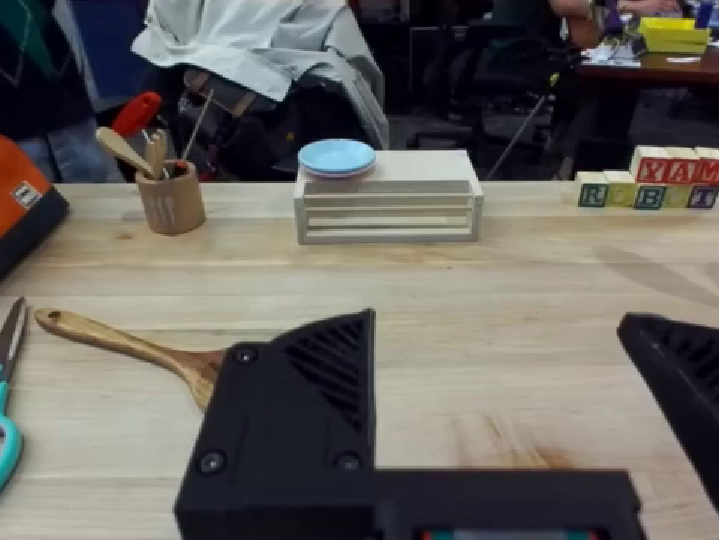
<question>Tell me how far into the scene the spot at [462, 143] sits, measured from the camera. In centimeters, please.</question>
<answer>The depth is 278.1 cm.</answer>
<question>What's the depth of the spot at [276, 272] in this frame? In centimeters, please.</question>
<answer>I'd say 51.4 cm.</answer>
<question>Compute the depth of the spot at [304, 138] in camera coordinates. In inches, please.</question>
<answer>48.3 in or so.</answer>
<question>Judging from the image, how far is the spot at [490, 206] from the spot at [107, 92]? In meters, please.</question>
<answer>Just about 1.223 m.</answer>
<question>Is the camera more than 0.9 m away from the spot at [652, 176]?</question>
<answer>No</answer>
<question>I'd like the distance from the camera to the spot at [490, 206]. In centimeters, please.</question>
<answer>It's roughly 61.2 cm from the lens.</answer>
